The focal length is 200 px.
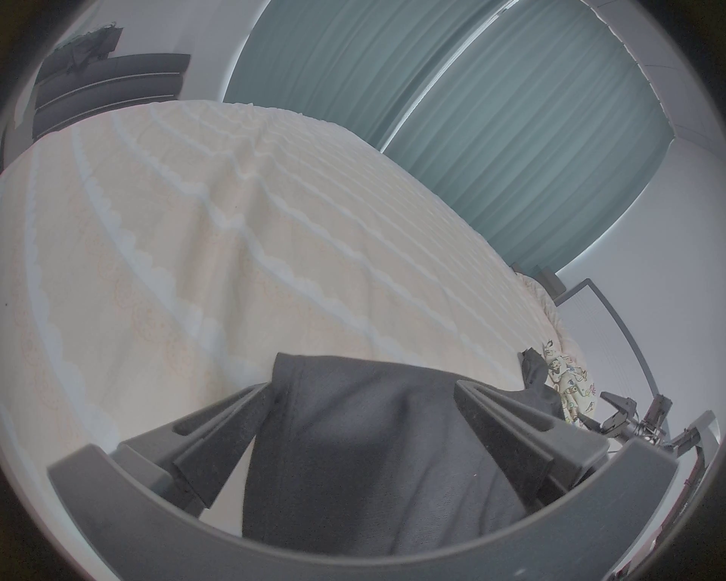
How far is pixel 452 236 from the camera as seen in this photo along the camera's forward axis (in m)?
0.551

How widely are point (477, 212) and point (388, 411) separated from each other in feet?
5.176

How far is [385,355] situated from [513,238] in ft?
5.636

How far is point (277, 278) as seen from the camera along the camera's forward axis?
5.40 inches

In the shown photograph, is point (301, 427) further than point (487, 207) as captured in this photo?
No

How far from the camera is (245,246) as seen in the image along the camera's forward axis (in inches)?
5.16

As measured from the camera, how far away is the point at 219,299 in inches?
3.92

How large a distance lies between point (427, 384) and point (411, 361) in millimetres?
25

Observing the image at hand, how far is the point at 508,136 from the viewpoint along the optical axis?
884 millimetres

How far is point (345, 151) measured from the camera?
512 mm

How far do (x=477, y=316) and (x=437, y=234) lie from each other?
239mm

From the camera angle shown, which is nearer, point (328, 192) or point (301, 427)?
point (301, 427)

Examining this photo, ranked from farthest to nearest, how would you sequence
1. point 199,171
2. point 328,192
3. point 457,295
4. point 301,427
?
point 457,295 → point 328,192 → point 199,171 → point 301,427

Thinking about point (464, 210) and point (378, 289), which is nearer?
point (378, 289)

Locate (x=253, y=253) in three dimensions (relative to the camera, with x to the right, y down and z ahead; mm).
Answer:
(-82, -28, 136)

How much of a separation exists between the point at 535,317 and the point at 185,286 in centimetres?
108.8

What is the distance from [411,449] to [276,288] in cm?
14.1

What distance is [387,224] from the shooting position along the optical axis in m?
0.314

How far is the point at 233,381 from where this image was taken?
82 mm

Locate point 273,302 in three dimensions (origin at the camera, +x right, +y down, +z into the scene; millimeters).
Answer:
(-59, 8, 125)

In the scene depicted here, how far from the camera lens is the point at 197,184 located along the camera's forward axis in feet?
0.454

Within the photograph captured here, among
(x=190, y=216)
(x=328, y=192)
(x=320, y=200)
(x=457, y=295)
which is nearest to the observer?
(x=190, y=216)

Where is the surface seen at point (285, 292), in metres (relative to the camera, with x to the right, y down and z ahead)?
(-0.054, 0.002, 0.134)
